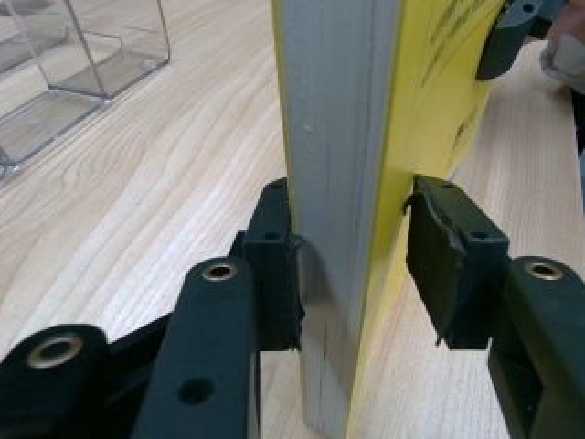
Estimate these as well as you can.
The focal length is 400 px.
Q: Give me the depth of pixel (136, 353). Give it in centimeters.
A: 6.8 cm
Q: What depth does the camera see pixel (136, 227) at, in centimeters?
A: 21.0 cm
Q: Which lies at a shorter distance from the camera: pixel (300, 150) or pixel (167, 112)?
A: Pixel (300, 150)
Q: Camera distance of pixel (333, 116), in centimeters?
A: 6.3 cm
Q: Depth to pixel (382, 352), please. Give it in centimeters.
A: 16.0 cm
